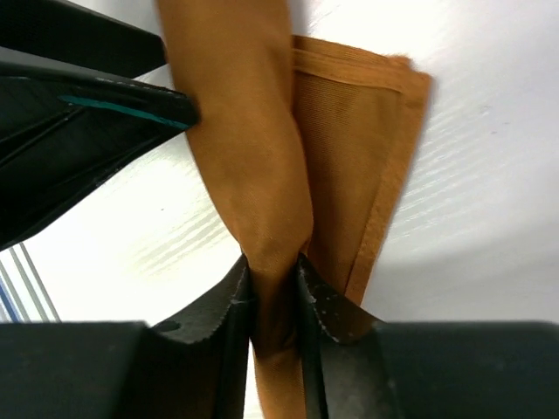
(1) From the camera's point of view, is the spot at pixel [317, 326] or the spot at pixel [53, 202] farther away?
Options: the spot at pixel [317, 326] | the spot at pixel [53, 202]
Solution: the spot at pixel [53, 202]
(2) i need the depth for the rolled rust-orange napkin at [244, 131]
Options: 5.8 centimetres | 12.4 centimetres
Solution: 12.4 centimetres
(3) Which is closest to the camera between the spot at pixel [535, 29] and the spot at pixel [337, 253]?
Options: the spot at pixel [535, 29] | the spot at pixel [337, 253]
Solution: the spot at pixel [535, 29]
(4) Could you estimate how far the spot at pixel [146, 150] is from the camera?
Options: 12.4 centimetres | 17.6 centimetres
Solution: 12.4 centimetres
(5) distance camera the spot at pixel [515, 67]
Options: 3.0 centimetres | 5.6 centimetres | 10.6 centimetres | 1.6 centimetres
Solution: 10.6 centimetres
